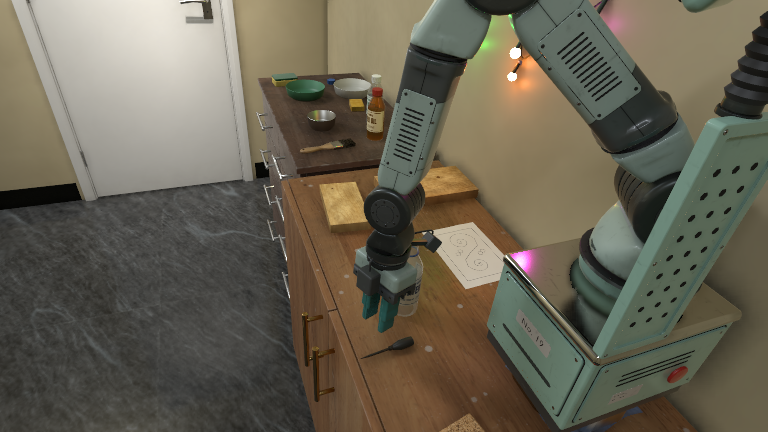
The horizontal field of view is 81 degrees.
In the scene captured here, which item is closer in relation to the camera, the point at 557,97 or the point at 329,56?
the point at 557,97

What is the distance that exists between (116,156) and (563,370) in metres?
2.55

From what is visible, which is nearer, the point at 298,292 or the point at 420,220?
the point at 420,220

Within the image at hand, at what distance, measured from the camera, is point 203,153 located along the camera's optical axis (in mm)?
2605

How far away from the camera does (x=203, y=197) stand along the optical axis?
260.8 centimetres

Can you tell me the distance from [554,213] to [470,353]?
368mm

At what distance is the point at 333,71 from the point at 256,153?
0.68 meters

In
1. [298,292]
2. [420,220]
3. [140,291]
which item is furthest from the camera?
[140,291]

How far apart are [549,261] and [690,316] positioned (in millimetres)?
190

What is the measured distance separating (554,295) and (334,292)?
18.19 inches

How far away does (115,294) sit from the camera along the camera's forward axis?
1958 mm

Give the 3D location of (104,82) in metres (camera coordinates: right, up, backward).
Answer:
(-1.373, 0.656, -2.229)

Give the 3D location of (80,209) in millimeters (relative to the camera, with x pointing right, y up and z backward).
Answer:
(-1631, 35, -2439)

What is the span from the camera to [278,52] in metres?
2.44

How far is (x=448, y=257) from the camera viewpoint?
41.49 inches

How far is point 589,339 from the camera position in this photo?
1.853ft

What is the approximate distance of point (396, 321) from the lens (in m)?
0.88

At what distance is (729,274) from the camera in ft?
2.16

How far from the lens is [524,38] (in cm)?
48.4

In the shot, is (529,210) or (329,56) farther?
(329,56)

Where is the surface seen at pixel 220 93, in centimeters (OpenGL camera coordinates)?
(-88.3, 66.2, -245.2)

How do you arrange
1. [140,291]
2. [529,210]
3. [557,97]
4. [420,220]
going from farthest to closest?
1. [140,291]
2. [420,220]
3. [529,210]
4. [557,97]

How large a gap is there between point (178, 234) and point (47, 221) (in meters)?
0.69
